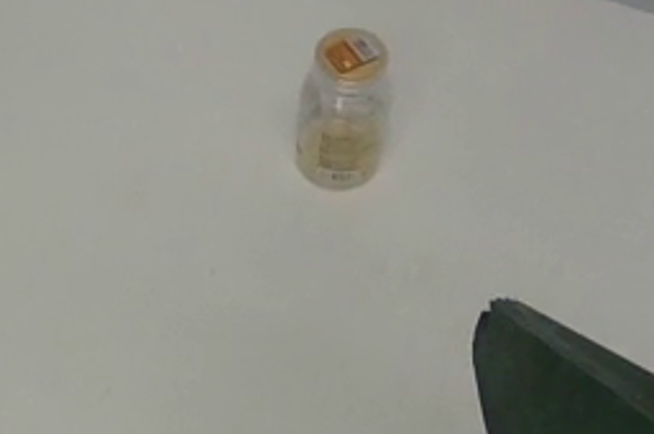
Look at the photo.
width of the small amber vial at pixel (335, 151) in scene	48 mm
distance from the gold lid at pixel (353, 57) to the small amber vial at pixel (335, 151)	62 mm
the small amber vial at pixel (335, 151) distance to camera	564 mm
